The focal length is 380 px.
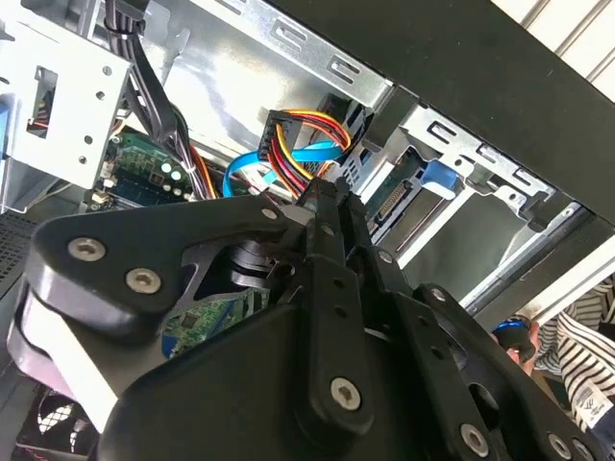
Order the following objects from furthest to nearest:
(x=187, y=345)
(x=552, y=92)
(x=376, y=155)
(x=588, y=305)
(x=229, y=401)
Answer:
(x=588, y=305) > (x=187, y=345) > (x=376, y=155) > (x=552, y=92) > (x=229, y=401)

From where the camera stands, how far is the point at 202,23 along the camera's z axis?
273 mm

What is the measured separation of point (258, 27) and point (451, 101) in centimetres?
7.2

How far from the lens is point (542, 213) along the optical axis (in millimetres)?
175

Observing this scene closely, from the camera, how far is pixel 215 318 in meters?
0.43

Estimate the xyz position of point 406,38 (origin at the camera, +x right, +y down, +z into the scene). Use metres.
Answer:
(0.033, -0.063, 0.125)

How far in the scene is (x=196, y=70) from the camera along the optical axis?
11.50 inches

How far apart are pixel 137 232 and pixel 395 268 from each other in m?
0.08

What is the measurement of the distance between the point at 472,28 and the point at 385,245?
0.356 feet

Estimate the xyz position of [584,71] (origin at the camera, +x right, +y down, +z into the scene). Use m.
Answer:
(0.227, -0.128, 0.306)

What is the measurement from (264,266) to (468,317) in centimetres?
6.3

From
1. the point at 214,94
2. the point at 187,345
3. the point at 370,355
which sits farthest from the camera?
the point at 187,345

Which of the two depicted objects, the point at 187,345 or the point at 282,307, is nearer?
the point at 282,307

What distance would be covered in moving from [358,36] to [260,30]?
3.2 cm

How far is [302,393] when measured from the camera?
0.209 ft

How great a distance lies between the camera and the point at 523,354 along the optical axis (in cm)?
43.6

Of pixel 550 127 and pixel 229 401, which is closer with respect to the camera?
pixel 229 401

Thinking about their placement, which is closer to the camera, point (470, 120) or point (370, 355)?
point (370, 355)

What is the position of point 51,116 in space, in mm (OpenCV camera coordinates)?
(-98, -43, 145)

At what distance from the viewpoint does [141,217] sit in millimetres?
86

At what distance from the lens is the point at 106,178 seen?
0.30m

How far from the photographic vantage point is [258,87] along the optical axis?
0.30m
